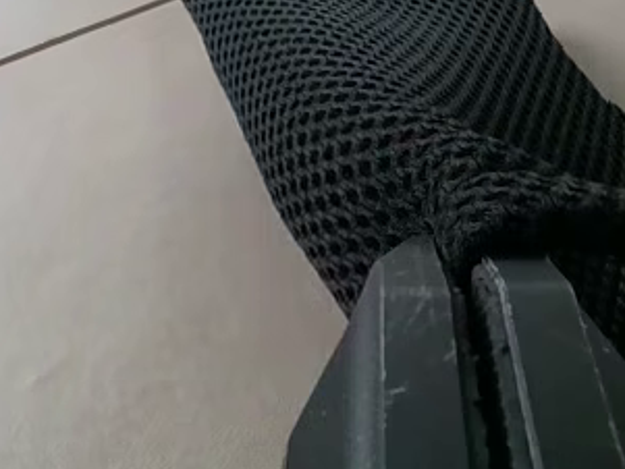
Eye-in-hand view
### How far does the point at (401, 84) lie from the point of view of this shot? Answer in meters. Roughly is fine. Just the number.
0.15

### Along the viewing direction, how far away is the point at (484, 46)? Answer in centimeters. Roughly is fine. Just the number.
18

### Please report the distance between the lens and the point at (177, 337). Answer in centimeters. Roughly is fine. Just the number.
17

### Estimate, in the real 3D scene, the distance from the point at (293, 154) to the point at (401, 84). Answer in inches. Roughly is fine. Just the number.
1

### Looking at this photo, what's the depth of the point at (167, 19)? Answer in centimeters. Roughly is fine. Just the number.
23

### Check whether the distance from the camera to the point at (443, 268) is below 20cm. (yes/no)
Yes

